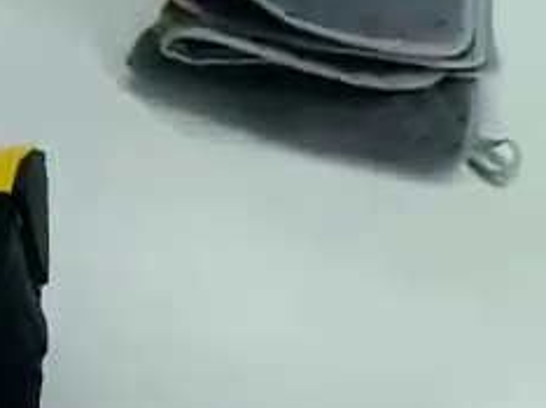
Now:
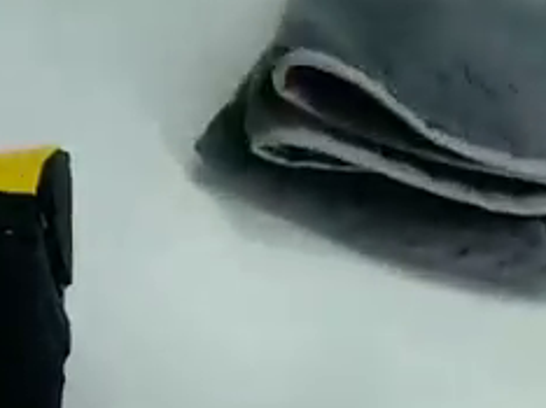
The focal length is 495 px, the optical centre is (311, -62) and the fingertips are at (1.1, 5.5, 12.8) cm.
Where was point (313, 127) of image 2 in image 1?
[203, 25]
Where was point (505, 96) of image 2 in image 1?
out of view
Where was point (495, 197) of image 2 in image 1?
[361, 74]
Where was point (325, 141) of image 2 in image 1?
[212, 34]
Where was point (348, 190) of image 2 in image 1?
[245, 80]
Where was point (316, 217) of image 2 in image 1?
[224, 110]
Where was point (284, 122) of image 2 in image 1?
[182, 25]
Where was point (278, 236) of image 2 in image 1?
[192, 124]
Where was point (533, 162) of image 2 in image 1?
[386, 39]
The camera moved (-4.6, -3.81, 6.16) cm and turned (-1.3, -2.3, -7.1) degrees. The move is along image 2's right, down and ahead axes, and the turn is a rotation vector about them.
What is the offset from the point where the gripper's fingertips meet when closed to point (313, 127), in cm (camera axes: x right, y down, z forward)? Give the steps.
Match in image 1: (203, 25)
Lens distortion: small
Without the rotation = (203, 25) rotated by (1.3, 2.3, 7.1) degrees = (215, 0)
Parallax in y = 0 - 127 = -127 px
Pixels from centre = 0 - (-62) = 62 px
Depth = (focal length * move down - pixels from centre * move ahead) / parallax = (495 * (-3.81) - 62 * 6.16) / (-127) = (-1885.95 - 381.92) / (-127) = -2267.87 / (-127) = 17.9 cm
Right of the camera ~ 0.1 cm
Down from the camera ~ 7.2 cm
From the fingertips = (right, down, depth) - fingertips = (0.1, 7.2, 17.9) - (1.1, 5.5, 12.8) = (-1.0, 1.7, 5.1) cm
Would closing now pinch that exact spot? no
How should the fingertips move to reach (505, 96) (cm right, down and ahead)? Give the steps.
Match in image 1: out of view, so can't triangulate
Depth by eye ~ 19.1 cm
Right of the camera ~ 8.2 cm
Down from the camera ~ 6.7 cm
From the fingertips = (right, down, depth) - fingertips = (8.2, 6.7, 19.1) - (1.1, 5.5, 12.8) = (7.1, 1.2, 6.3) cm
Would closing now pinch that exact spot? no
